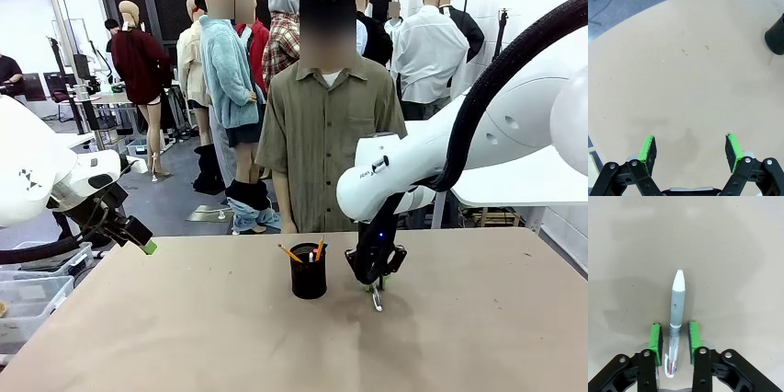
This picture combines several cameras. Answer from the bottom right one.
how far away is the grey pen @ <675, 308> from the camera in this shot about 13.0 cm
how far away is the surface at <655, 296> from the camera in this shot about 13.2 cm
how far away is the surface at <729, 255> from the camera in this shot about 12.0 cm
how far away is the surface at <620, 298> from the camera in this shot about 13.0 cm
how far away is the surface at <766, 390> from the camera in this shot about 6.3 cm
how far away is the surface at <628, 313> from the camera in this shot about 13.9 cm
